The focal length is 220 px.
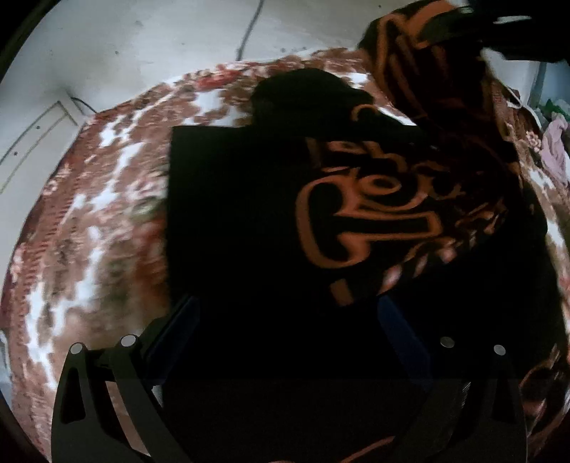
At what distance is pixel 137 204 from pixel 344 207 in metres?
0.284

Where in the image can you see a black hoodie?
(232, 199)

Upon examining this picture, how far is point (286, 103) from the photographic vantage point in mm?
350

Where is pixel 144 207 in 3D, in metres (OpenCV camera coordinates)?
(-0.204, -0.039, 0.260)

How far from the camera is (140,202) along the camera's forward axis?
0.874ft

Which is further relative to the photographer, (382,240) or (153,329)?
(382,240)

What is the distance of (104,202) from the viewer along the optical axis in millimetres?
281

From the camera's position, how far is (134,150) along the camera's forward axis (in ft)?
1.202

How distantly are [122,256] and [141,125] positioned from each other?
0.409 meters

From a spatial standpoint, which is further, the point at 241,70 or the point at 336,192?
the point at 241,70

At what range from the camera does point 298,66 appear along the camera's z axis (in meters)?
0.487

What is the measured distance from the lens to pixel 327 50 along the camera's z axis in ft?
1.589

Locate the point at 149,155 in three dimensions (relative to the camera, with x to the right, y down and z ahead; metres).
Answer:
(-0.271, -0.155, 0.343)

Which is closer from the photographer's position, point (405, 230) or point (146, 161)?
point (405, 230)

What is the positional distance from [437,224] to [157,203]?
0.347 meters

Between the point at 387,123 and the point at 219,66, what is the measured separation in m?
0.548

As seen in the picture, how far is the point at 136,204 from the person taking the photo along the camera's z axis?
0.265m

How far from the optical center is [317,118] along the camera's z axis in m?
0.324
